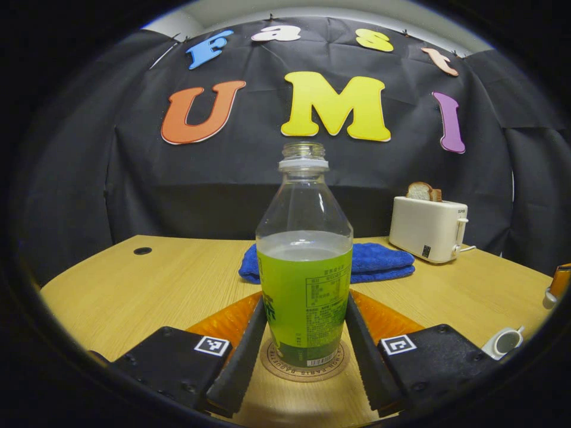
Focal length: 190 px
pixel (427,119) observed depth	423 millimeters.
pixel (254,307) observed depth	113 millimeters.
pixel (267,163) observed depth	457 millimeters.
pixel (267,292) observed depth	102 millimeters.
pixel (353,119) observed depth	431 millimeters.
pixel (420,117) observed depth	423 millimeters.
